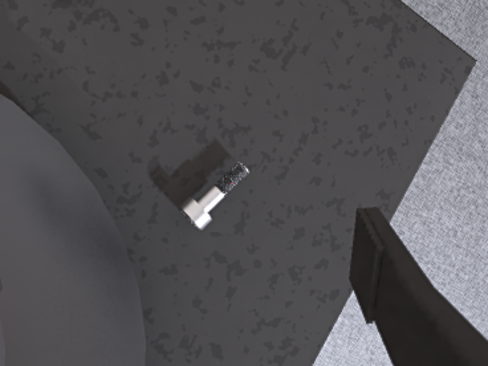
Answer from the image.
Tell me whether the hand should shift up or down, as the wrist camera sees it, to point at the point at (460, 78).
Up.
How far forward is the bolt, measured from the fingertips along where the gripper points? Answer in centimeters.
~5.0cm.
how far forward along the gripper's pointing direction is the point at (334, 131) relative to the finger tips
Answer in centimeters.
~7.7cm.
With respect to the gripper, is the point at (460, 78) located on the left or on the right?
Right.
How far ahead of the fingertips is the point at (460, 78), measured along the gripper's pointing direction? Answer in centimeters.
~9.8cm.
